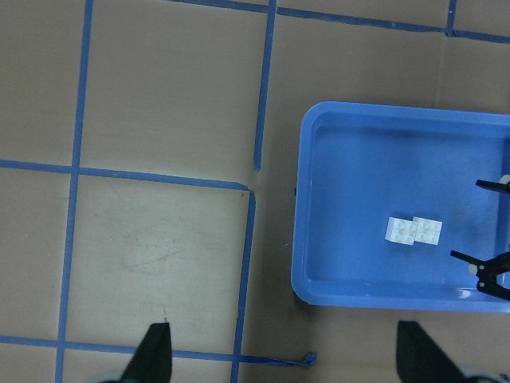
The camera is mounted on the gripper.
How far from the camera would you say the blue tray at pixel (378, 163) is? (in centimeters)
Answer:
51.1 cm
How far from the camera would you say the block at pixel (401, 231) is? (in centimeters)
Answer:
49.6 cm
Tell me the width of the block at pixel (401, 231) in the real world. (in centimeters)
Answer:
3.8 cm
